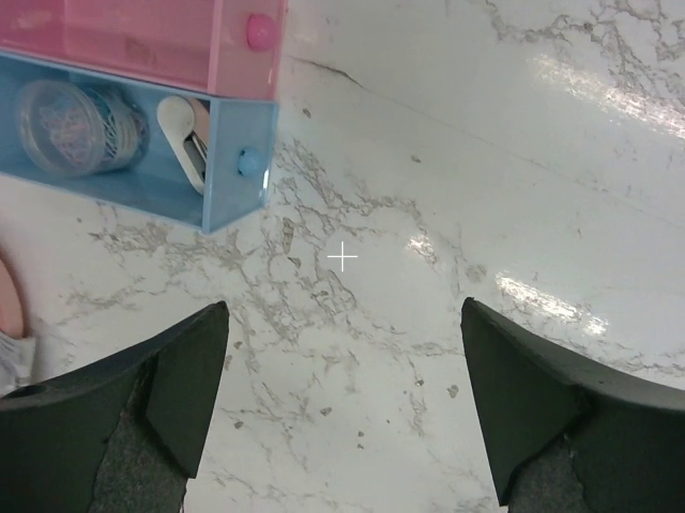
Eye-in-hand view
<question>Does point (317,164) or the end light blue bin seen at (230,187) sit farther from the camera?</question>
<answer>Point (317,164).</answer>
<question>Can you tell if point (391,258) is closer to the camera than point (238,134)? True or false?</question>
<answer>False.</answer>
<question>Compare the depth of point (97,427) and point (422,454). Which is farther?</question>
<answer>Point (422,454).</answer>
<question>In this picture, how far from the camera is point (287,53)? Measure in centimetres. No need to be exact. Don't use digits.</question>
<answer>Twenty-seven centimetres.</answer>
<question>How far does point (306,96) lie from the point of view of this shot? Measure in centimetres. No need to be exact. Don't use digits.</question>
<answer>Twenty-eight centimetres.</answer>
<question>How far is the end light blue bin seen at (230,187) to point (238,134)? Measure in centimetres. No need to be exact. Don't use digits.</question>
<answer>Three centimetres.</answer>
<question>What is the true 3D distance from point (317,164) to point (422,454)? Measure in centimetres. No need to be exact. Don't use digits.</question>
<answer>Twenty-four centimetres.</answer>
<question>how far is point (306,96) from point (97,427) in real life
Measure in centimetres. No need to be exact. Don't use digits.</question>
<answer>Twenty-five centimetres.</answer>
